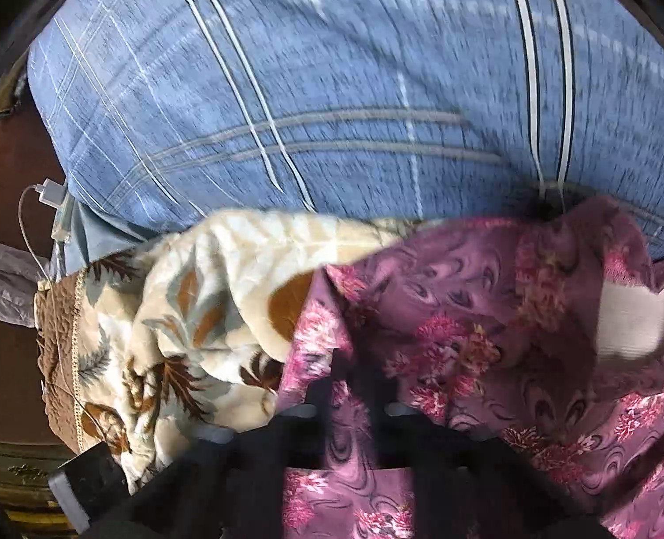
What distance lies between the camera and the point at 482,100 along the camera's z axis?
79mm

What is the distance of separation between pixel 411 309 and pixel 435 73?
0.373 feet

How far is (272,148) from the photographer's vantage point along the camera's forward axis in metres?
0.151

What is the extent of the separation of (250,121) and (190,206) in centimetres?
13.9

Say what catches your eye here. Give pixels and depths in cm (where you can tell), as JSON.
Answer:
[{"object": "blanket", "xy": [198, 293], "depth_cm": 22.6}, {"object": "blue plaid pillow", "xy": [339, 94], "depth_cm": 10.6}, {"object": "white charger", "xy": [53, 193]}]

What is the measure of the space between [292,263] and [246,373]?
0.094m

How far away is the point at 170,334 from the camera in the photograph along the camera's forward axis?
9.07 inches

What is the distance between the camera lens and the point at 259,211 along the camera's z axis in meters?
0.208

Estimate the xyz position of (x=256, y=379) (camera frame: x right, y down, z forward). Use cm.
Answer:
(-5.8, 8.2, 18.6)

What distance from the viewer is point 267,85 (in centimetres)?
11.3

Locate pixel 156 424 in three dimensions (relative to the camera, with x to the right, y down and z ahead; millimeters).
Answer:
(-197, 166, 215)

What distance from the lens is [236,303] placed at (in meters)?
0.200

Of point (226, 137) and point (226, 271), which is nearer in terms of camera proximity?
point (226, 137)

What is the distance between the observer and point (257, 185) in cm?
18.4

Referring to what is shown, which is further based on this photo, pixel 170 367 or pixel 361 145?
pixel 170 367

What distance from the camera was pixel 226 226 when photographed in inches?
8.78

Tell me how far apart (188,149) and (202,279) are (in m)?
0.116

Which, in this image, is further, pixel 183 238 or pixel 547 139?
pixel 183 238
